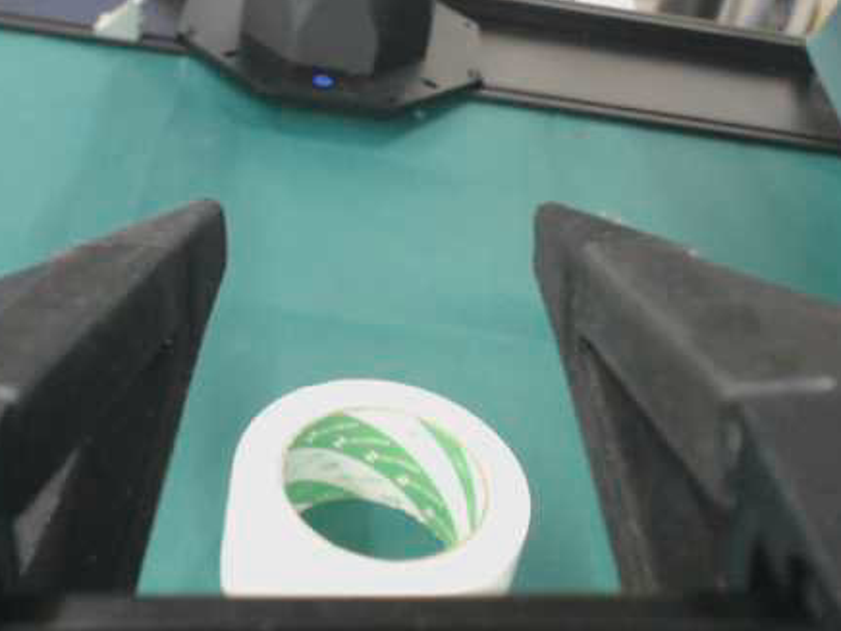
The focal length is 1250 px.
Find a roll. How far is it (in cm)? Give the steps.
Position in the image: (390, 444)
Edge pixels: (230, 488), (527, 488)
Span in the image = 527 - 230 = 297 px
True span ≈ 10.6 cm
Depth = focal length × true span / span in the image = 1250 × 10.6 / 297 = 44.6 cm
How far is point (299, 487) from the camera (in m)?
0.49
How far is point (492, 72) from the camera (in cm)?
85.2
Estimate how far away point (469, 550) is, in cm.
42.4
